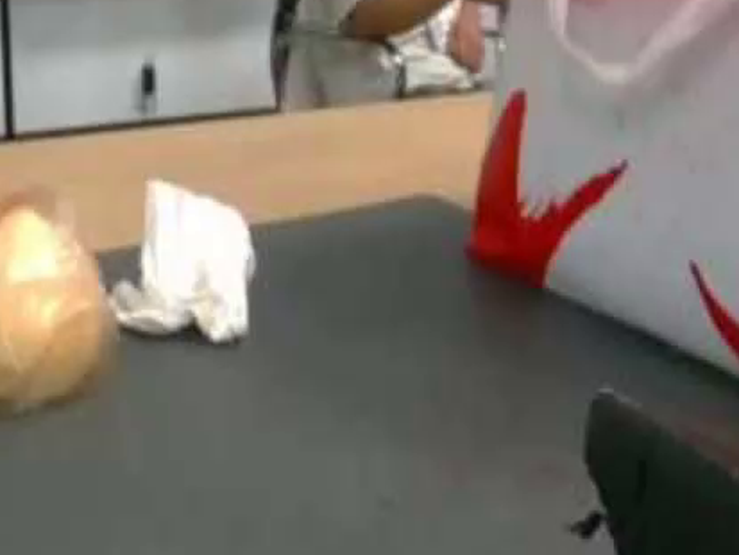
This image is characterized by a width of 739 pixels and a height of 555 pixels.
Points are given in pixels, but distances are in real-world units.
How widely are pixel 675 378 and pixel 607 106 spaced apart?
105 millimetres

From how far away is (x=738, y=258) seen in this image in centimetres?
43.1

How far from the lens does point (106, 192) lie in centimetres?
61.7

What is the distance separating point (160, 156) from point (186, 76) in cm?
273.1

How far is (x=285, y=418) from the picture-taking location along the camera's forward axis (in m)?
0.38

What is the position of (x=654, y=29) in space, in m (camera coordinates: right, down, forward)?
(0.118, -0.078, 0.421)

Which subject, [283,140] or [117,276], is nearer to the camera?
[117,276]

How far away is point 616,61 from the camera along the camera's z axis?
44.0 cm

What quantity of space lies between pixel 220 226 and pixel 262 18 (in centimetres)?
318.8

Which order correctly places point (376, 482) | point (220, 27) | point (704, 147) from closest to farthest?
point (376, 482) → point (704, 147) → point (220, 27)

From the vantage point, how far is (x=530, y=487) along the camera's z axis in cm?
35.9

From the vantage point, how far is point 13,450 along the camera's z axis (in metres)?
0.32

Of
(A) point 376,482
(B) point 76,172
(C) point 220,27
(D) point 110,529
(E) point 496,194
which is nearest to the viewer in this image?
(D) point 110,529

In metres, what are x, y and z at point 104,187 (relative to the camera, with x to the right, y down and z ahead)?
(-0.194, -0.051, 0.625)

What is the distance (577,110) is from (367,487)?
213 millimetres

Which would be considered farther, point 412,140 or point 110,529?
point 412,140

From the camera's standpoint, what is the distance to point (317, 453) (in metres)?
0.36

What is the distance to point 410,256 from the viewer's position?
1.866 ft

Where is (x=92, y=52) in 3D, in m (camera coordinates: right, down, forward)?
(-0.985, -0.605, 3.049)

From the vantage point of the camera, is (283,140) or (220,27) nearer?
(283,140)

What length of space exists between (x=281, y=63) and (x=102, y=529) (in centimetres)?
227.6

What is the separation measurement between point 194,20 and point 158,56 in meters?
0.17

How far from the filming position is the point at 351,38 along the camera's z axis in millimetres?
2213
